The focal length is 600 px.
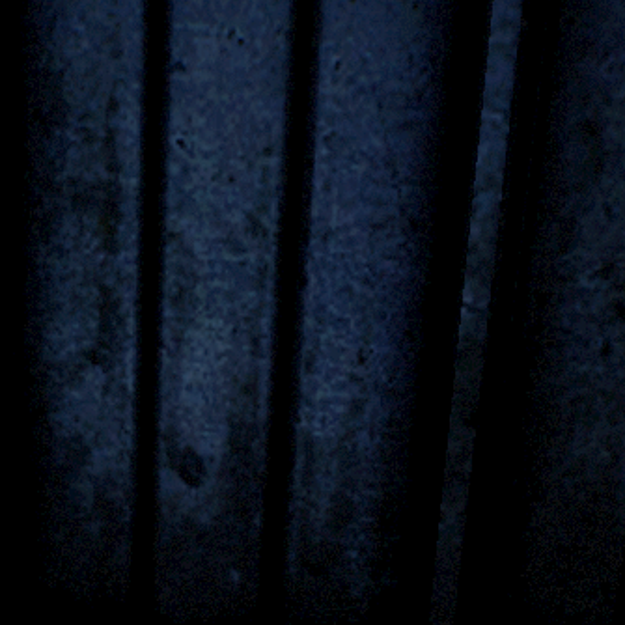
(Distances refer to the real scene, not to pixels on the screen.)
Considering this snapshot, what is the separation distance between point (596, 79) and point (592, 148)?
0.58 ft

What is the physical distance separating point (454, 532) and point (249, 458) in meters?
0.64

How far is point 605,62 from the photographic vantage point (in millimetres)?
1828

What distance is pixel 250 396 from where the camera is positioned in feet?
5.89

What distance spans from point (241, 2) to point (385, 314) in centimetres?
95

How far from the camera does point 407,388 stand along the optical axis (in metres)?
1.79

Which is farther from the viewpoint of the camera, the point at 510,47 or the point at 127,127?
the point at 127,127

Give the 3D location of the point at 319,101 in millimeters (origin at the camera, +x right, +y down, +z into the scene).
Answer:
(12, -572, 1830)

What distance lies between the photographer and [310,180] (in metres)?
1.82

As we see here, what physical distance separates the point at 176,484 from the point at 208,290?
0.61 metres

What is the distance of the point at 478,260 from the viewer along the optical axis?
1688 millimetres

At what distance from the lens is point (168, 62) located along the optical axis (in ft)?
6.03

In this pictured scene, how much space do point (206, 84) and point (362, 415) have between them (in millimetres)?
1052

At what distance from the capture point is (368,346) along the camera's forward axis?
5.91ft

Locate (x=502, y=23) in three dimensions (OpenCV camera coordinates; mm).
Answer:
(471, -705, 1713)

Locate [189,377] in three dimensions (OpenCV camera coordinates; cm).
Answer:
(-38, 21, 180)

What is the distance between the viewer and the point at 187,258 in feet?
5.95

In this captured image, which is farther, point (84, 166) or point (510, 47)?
point (84, 166)

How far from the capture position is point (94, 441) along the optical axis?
179 centimetres

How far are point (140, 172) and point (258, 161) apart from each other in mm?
347
